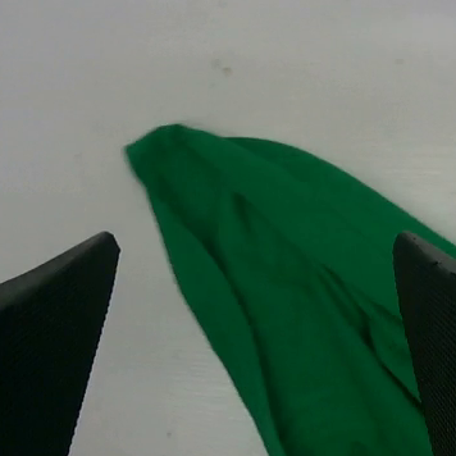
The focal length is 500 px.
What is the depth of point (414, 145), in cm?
37.1
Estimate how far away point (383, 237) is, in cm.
35.3
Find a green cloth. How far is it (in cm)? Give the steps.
Location: (278, 242)
Edge pixels: (241, 398), (367, 188)
Span in pixels = sqrt((367 - 241)^2 + (398 - 188)^2) = 245 px
Physical span ≈ 18.1 cm
Depth = focal length * physical span / span in pixels = 500 * 18.1 / 245 = 36.9 cm
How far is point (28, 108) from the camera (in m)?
0.43
